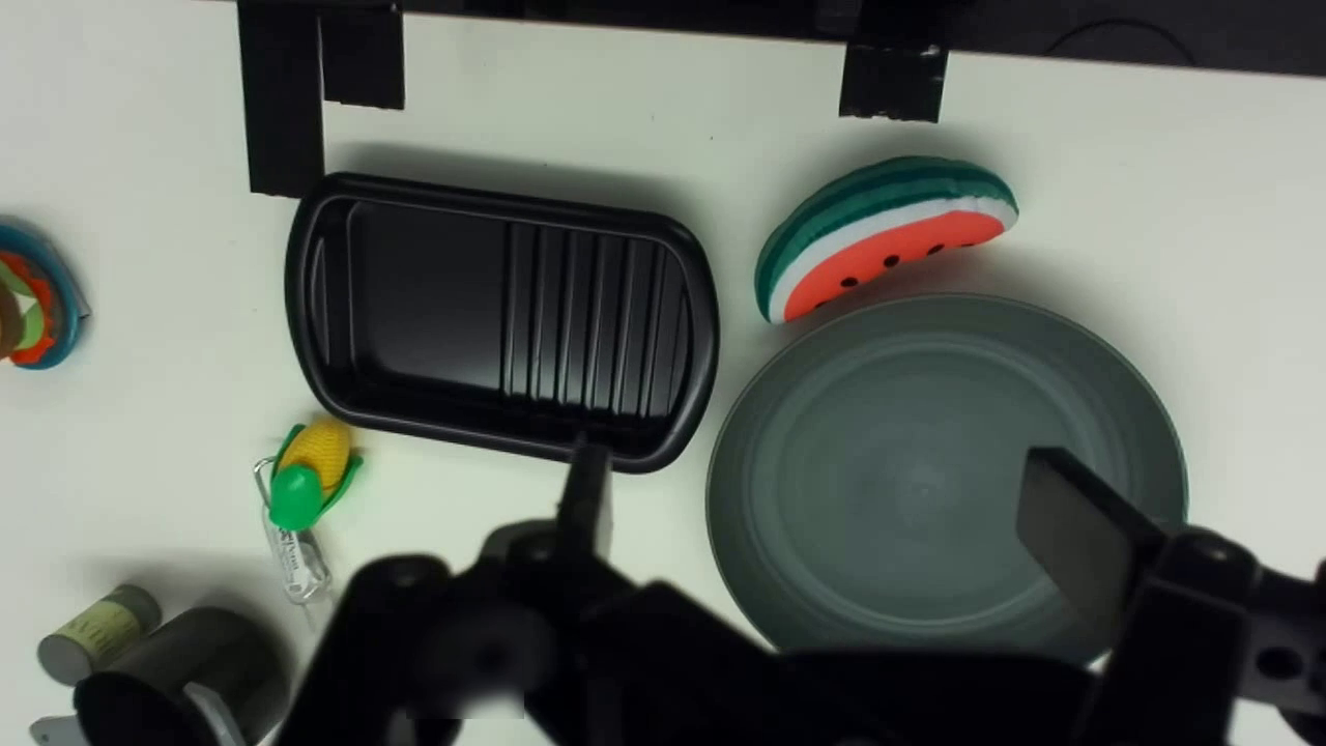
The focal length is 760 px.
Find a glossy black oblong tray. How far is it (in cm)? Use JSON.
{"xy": [457, 311], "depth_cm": 46.2}
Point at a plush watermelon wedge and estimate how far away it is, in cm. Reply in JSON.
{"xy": [887, 239], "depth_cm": 36.2}
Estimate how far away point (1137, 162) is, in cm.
37.6
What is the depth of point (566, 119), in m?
0.415
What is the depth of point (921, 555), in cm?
46.1
